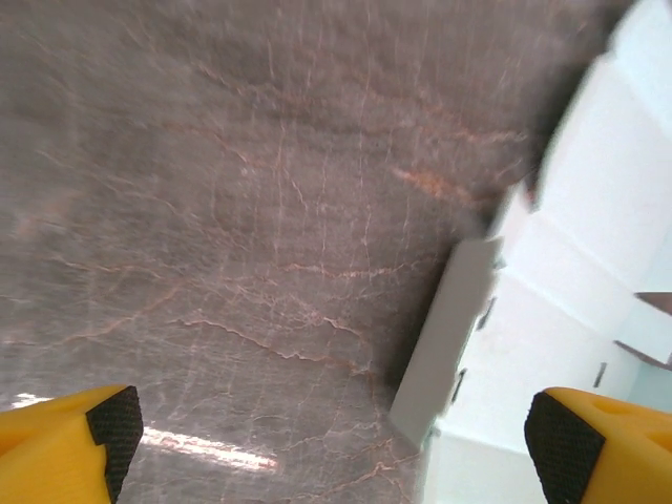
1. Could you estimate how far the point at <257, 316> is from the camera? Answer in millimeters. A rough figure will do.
It's 184 mm away.
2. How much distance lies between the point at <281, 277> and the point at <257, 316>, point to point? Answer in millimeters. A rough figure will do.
Somewhere around 20 mm.
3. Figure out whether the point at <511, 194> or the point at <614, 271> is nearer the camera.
The point at <511, 194> is closer.
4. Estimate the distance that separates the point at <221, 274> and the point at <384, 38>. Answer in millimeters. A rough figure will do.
They're about 125 mm apart.
